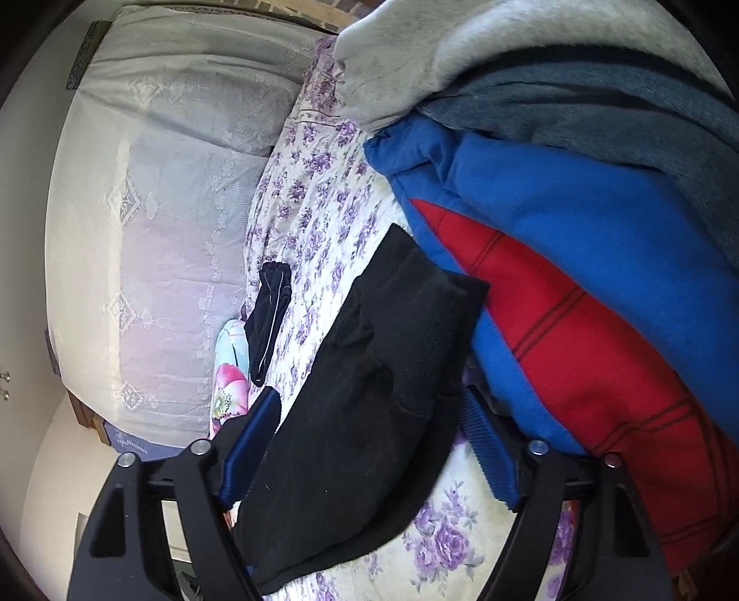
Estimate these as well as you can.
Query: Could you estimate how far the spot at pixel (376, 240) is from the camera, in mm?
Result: I'd say 237mm.
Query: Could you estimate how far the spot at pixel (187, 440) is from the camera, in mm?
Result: I'd say 1203mm.
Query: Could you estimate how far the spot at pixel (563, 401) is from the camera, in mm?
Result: I'd say 67mm.
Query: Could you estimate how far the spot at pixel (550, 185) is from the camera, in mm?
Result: I'd say 71mm.
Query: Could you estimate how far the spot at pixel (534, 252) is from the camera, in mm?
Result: I'd say 90mm.
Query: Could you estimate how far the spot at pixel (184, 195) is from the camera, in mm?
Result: I'd say 695mm.
